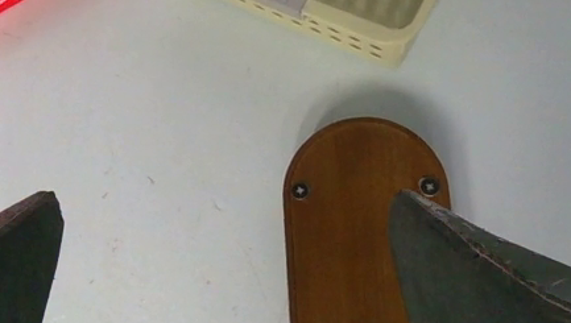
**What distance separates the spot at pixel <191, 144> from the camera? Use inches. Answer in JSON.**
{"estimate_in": 16.1}

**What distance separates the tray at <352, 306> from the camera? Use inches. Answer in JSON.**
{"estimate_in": 13.7}

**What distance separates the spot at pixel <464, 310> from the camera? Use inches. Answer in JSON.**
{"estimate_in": 4.2}

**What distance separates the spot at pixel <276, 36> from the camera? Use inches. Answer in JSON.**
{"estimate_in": 16.4}

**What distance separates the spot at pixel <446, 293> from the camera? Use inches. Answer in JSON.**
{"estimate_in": 4.6}

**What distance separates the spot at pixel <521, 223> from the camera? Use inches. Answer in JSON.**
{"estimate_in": 14.5}

